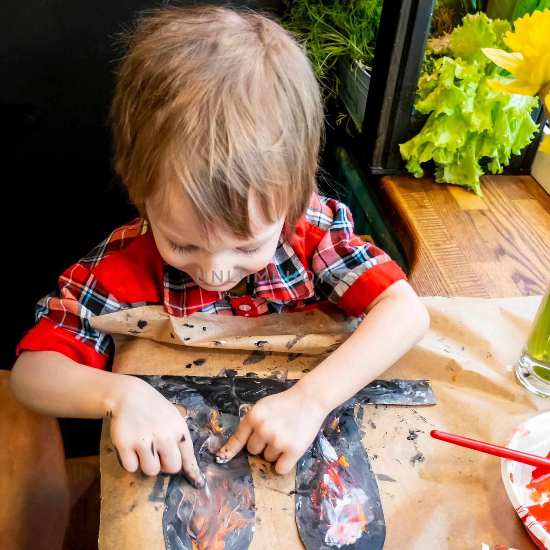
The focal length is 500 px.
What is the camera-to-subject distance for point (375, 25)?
1.26 metres

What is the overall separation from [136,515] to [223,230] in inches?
13.0

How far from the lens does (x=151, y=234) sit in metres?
0.78

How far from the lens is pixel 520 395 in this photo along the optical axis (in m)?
0.66

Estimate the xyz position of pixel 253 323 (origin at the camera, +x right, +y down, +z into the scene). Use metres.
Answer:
(-0.03, 0.07, 0.74)

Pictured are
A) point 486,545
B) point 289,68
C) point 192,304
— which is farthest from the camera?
point 192,304

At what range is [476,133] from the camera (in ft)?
3.39

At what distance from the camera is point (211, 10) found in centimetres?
68

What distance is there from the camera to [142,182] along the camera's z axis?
2.03 feet

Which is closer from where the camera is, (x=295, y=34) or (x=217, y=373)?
(x=217, y=373)

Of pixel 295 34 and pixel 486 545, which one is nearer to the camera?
pixel 486 545

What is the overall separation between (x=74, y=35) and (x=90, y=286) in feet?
2.47

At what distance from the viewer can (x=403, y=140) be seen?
110 centimetres

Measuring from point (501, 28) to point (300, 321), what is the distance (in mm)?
735

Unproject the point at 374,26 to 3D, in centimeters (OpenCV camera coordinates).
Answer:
(25, -63, 127)

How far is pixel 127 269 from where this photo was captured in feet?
2.49

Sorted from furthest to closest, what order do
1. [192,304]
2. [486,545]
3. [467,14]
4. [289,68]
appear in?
[467,14] > [192,304] > [289,68] > [486,545]

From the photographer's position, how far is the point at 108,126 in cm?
124

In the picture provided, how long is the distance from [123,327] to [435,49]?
854mm

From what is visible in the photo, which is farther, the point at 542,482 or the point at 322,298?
the point at 322,298

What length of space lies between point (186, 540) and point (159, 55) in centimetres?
56

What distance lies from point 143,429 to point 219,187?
0.29 meters

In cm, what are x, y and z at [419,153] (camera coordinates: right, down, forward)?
(31, -26, 107)
